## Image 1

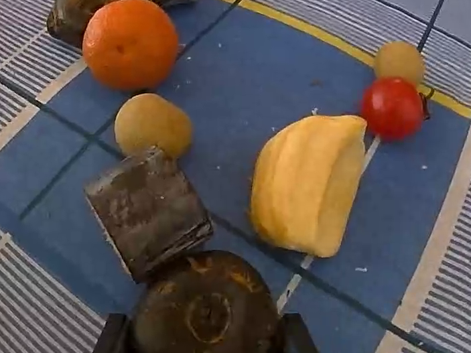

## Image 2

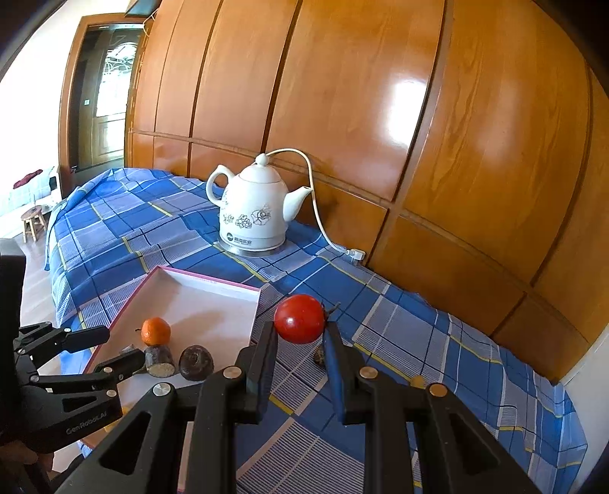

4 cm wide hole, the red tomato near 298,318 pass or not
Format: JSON {"estimate": true}
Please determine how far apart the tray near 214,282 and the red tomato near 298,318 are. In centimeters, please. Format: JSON {"estimate_cm": 27.7}
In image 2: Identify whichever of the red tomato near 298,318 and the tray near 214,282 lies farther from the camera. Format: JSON {"estimate": "tray"}
